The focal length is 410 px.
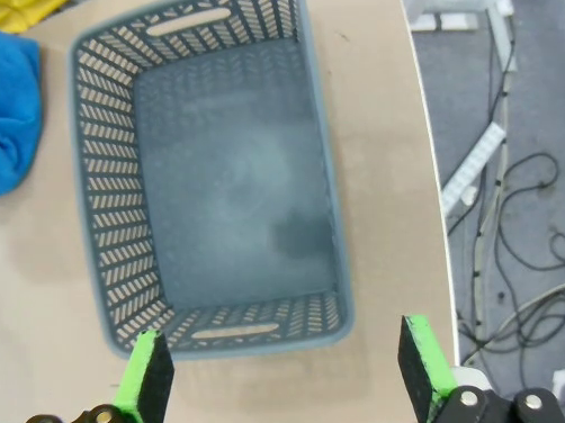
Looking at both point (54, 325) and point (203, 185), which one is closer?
point (203, 185)

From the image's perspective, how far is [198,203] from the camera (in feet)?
1.456

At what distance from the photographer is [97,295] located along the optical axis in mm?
332

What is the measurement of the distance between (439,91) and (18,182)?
1209mm

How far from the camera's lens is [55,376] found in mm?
487

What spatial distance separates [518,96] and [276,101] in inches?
45.45

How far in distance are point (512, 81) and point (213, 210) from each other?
4.040 feet

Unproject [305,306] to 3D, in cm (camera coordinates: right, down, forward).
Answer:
(2.2, 9.4, 39.7)

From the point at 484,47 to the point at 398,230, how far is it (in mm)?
1132

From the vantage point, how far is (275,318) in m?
0.375

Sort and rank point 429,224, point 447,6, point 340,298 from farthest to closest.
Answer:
point 447,6 > point 429,224 > point 340,298

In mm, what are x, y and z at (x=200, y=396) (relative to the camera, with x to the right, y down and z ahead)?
(-102, 225, 460)

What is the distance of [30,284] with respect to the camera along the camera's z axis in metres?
0.483

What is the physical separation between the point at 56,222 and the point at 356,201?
1.215 feet

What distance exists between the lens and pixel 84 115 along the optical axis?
0.344 meters

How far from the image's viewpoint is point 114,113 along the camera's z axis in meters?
0.402

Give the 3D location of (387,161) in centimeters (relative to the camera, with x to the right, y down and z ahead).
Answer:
(11.0, -5.3, 41.9)

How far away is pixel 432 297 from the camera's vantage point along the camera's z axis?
0.421 m

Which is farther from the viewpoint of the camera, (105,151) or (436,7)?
(436,7)

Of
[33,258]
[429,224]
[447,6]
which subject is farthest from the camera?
[447,6]

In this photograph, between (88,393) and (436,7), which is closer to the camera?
(88,393)

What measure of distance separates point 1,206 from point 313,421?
50.6cm

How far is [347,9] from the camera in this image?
415 mm
